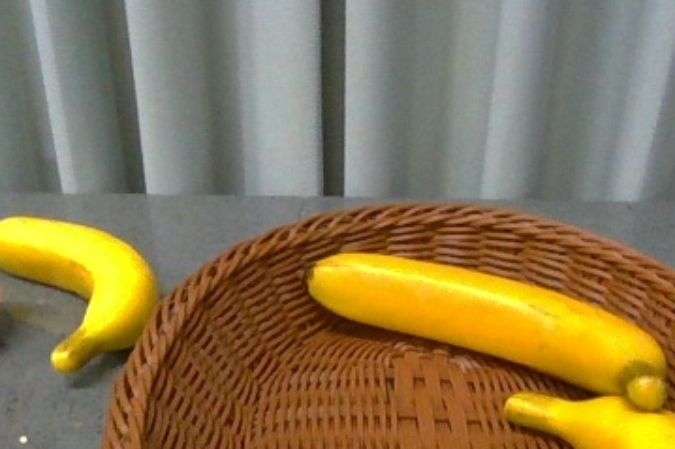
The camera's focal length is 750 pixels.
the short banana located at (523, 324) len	17.9 cm
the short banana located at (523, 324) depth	36.6 cm
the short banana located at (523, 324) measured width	3.9 cm
